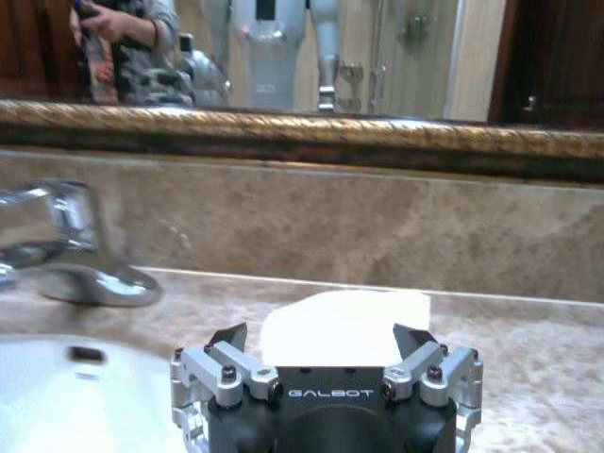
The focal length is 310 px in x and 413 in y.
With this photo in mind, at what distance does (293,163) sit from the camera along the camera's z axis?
410 mm

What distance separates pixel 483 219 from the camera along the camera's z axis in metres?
0.411

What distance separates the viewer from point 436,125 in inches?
14.93

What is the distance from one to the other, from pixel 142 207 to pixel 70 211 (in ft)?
0.335

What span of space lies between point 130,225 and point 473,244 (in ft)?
1.611

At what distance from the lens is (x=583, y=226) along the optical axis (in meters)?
0.409

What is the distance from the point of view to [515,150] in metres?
0.383

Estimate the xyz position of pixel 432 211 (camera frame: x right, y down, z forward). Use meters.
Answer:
(0.169, -0.019, 0.411)

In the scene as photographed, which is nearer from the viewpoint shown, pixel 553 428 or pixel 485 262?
pixel 553 428

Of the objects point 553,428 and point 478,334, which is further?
point 478,334

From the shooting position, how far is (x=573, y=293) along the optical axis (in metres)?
0.435

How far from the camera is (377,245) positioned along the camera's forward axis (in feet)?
1.399

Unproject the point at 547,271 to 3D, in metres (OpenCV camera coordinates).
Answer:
(0.340, 0.043, 0.428)

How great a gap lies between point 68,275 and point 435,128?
1.550ft

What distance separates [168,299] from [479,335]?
1.293 ft

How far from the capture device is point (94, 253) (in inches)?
14.30

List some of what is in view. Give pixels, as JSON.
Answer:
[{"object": "towel", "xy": [343, 326]}]
